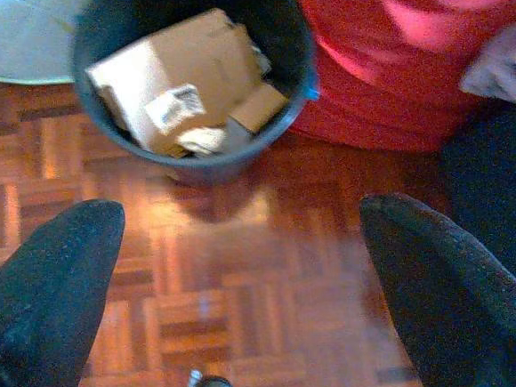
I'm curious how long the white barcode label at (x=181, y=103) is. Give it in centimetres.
approx. 9.1 centimetres
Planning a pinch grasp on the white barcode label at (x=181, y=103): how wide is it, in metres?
approx. 0.055 metres
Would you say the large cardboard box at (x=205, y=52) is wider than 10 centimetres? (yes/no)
yes
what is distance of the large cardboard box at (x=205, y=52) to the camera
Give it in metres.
approx. 0.566 metres
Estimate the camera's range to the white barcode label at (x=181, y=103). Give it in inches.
approx. 23.6 inches
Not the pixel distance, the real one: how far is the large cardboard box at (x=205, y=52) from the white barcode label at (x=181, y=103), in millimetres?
approx. 91 millimetres
